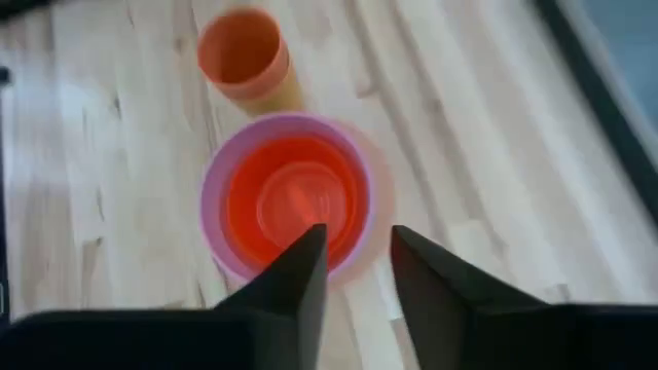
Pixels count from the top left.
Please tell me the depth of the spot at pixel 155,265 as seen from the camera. 406mm
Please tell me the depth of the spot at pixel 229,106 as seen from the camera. 439mm
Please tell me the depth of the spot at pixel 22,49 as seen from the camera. 527mm
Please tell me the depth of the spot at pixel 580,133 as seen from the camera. 358mm
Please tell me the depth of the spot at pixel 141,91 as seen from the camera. 469mm
